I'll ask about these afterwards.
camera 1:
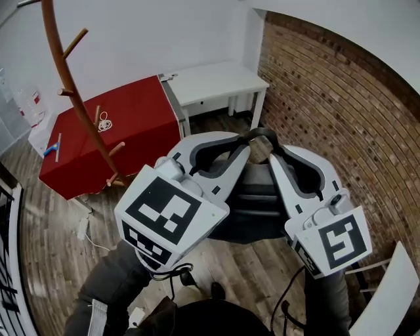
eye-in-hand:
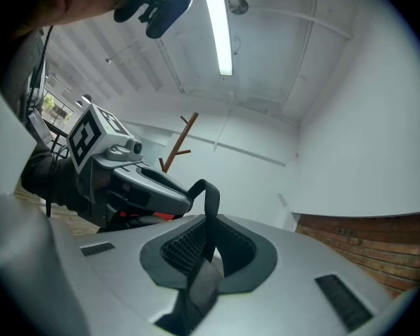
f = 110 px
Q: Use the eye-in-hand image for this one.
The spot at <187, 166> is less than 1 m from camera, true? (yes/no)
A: No
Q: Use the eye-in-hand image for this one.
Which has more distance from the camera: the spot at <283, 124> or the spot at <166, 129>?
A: The spot at <166, 129>
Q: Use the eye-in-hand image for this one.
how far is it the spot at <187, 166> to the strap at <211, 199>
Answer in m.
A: 1.77 m
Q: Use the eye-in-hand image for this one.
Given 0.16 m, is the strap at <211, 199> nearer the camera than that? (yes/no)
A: Yes
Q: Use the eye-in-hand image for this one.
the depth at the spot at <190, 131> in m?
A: 2.01 m
